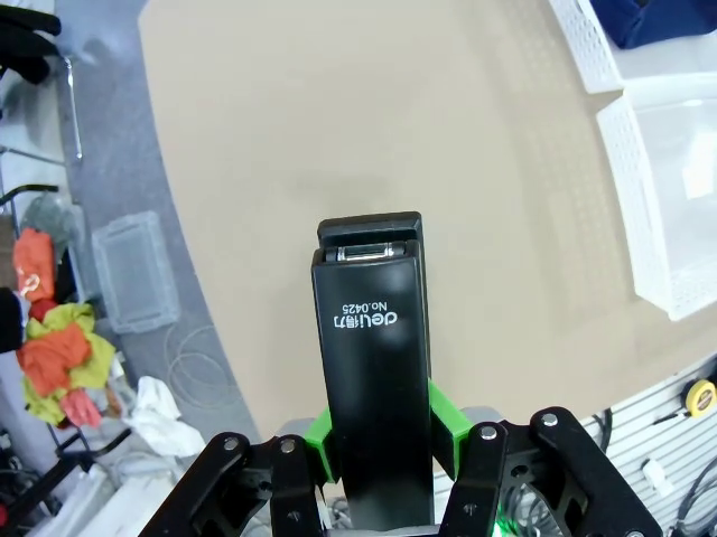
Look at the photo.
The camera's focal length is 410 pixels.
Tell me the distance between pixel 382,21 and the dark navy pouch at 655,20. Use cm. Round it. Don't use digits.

twenty-nine centimetres

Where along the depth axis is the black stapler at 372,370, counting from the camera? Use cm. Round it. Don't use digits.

eleven centimetres

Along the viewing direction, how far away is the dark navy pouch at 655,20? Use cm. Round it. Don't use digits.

twenty-seven centimetres

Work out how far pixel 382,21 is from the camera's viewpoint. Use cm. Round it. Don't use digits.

thirty-four centimetres

